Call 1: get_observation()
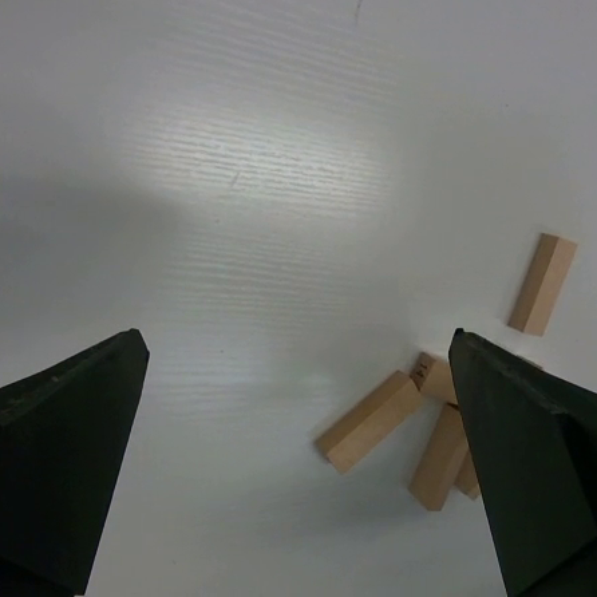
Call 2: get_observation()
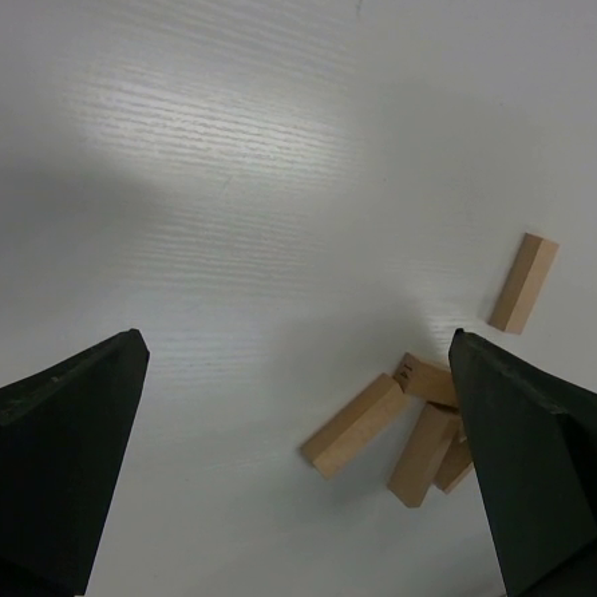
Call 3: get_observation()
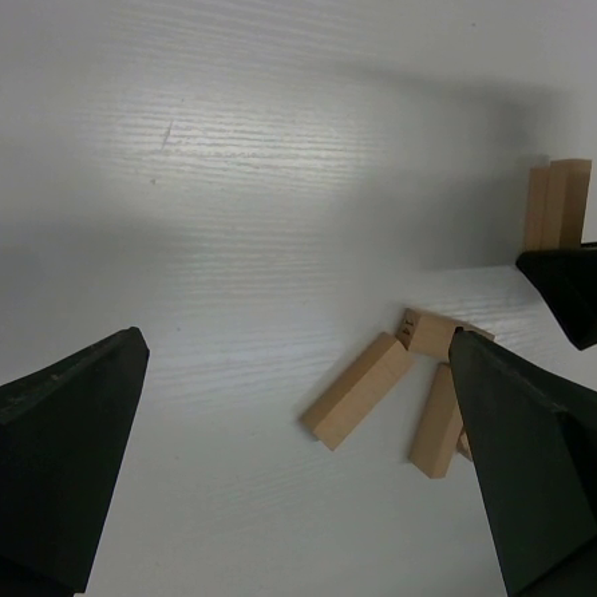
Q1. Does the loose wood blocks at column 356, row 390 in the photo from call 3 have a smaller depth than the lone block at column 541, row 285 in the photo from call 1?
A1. yes

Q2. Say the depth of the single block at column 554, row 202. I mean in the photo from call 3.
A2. 34.4 centimetres

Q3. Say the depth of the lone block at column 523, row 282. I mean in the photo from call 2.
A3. 38.5 centimetres

